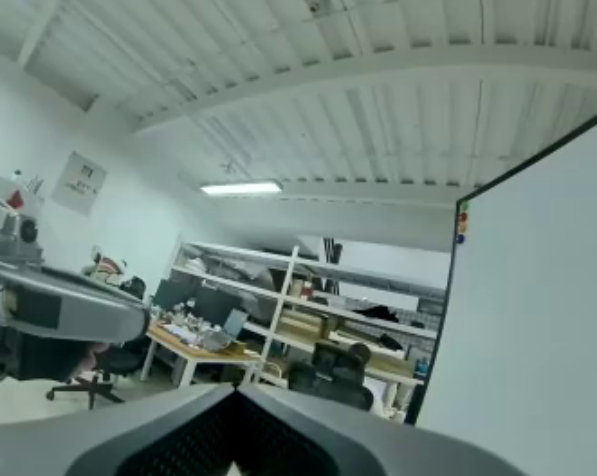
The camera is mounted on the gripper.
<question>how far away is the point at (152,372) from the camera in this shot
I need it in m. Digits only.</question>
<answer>2.683</answer>
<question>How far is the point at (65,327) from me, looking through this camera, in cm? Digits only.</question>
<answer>11.1</answer>
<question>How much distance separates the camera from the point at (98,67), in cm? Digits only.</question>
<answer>194.6</answer>
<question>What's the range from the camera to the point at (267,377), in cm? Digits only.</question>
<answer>242.7</answer>
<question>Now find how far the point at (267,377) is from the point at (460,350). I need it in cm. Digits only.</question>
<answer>218.6</answer>
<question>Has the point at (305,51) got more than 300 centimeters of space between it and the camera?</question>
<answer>nope</answer>
